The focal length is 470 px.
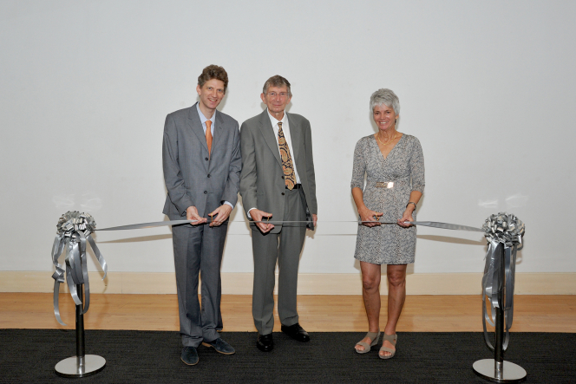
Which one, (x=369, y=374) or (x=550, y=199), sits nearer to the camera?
(x=369, y=374)

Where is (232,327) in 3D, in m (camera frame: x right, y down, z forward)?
(-0.44, 1.08, 3.75)

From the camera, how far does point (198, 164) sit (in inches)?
123

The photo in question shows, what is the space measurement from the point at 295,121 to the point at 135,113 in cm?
197

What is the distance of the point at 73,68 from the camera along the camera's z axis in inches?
181

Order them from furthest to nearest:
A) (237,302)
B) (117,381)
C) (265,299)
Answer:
(237,302)
(265,299)
(117,381)

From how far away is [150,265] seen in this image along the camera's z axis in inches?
188

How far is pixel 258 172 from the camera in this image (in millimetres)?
3318

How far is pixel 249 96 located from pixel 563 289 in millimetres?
3684

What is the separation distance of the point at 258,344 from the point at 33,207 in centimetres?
295

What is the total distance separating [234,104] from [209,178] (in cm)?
172

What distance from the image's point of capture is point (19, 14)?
4594mm

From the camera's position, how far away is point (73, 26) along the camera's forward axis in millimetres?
4570

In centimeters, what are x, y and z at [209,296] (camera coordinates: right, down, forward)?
(-53, 71, 321)

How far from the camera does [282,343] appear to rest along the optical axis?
335cm

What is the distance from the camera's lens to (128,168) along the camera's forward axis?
470cm

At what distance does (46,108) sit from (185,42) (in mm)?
1527

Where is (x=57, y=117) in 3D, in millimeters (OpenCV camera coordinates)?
(-2276, -737, 4660)

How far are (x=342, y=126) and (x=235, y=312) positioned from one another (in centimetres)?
204

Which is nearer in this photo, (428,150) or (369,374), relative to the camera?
(369,374)

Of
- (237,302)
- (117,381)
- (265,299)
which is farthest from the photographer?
(237,302)

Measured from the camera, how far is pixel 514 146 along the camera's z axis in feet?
15.3

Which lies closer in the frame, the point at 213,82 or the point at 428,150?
the point at 213,82
